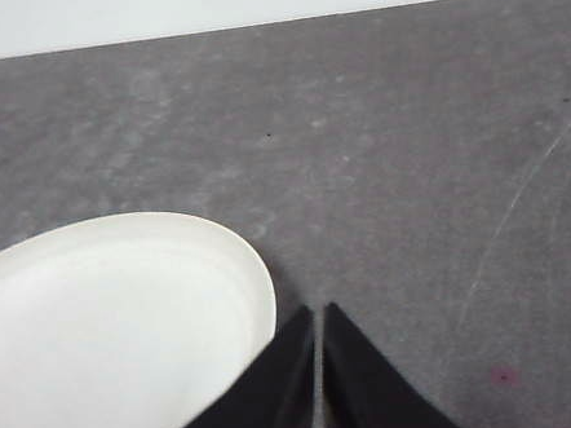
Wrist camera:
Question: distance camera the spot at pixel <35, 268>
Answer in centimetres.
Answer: The spot at pixel <35, 268> sits 35 cm from the camera.

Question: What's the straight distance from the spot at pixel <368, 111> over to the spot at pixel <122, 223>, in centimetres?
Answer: Measured in 3D, the distance from the spot at pixel <368, 111> to the spot at pixel <122, 223> is 22 cm.

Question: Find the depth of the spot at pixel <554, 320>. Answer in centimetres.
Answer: The camera sees the spot at pixel <554, 320> at a depth of 27 cm.

